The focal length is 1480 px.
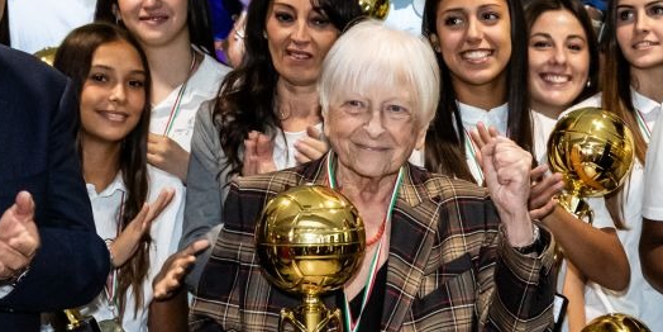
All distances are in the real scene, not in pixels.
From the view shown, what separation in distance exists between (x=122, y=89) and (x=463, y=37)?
34.9 inches

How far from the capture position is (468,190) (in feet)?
9.41

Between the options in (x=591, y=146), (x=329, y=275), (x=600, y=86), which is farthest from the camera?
(x=600, y=86)

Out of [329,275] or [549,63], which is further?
[549,63]

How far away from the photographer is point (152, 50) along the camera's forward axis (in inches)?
173

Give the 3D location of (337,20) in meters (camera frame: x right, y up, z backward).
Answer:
(0.02, 0.38, -3.83)

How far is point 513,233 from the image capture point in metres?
2.63

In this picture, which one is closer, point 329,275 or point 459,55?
point 329,275

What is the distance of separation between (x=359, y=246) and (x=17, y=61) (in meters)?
0.77

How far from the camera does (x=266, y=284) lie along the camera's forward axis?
278 cm

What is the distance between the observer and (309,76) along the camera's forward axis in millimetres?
3785

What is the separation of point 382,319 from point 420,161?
2.89 feet

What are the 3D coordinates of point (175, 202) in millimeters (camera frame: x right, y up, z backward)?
(-410, -95, -3934)

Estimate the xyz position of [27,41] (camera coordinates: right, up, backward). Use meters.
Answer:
(-1.62, 0.67, -8.01)

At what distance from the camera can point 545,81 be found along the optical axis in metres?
4.05

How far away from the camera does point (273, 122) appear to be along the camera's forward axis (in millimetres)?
3774

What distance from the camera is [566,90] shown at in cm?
404

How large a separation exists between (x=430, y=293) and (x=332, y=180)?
32cm

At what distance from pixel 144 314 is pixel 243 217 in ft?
3.26

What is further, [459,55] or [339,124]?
[459,55]

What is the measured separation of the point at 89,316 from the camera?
3.53 m

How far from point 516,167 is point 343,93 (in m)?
0.38

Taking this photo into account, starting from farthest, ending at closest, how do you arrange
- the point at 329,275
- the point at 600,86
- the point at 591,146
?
the point at 600,86 > the point at 591,146 > the point at 329,275
